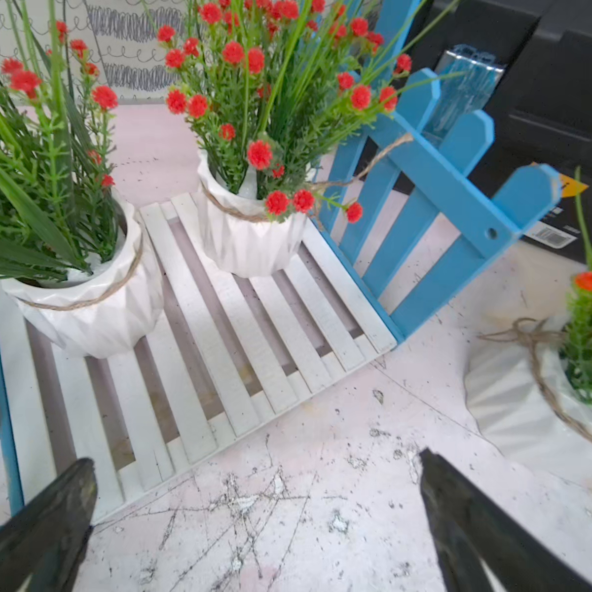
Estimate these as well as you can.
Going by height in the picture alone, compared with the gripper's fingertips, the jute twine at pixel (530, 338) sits higher.
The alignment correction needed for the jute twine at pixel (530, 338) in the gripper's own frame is 17.8 cm to the right and 3.8 cm down.
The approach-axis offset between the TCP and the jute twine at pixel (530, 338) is 11.8 cm.
